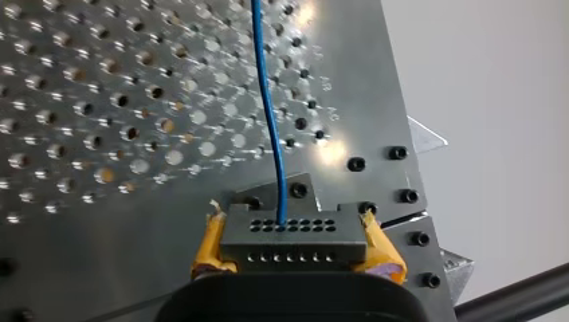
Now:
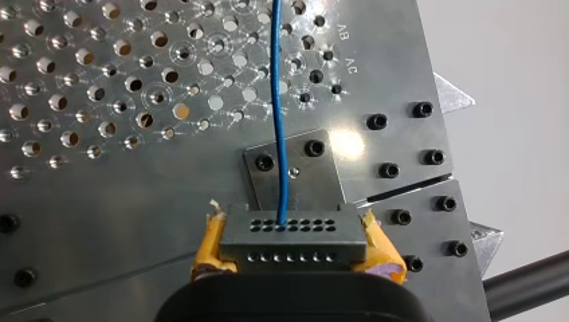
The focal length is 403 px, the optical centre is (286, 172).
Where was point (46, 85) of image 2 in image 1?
[46, 135]
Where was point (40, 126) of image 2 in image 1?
[40, 174]
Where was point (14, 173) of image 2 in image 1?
[12, 219]
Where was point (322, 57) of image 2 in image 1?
[306, 106]
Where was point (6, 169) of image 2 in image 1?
[6, 215]
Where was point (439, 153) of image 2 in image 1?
[413, 192]
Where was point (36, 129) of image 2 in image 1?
[36, 177]
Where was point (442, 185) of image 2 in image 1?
[416, 222]
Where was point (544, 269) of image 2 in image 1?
[511, 294]
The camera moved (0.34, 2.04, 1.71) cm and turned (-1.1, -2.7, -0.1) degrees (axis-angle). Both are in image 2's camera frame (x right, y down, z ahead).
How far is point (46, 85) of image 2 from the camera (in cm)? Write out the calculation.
In image 1: (46, 135)
Lens distortion: small
Without the rotation = (46, 135) rotated by (1.1, 2.7, 0.1) degrees = (71, 128)
Shift in y = 128 − 85 = 43 px
Pixels from centre = 128 − 172 = -44 px
Depth = (focal length × move down − pixels from centre × move ahead) / shift = (403 × 2.04 − (-44) × 1.71) / 43 = (822.12 − (-75.24)) / 43 = 897.36 / 43 = 20.9 cm
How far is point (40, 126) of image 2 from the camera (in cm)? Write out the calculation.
In image 1: (40, 174)
Lens distortion: small
Without the rotation = (40, 174) rotated by (1.1, 2.7, 0.1) degrees = (65, 166)
Shift in y = 166 − 126 = 40 px
Pixels from centre = 166 − 172 = -6 px
Depth = (focal length × move down − pixels from centre × move ahead) / shift = (403 × 2.04 − (-6) × 1.71) / 40 = (822.12 − (-10.26)) / 40 = 832.38 / 40 = 20.8 cm
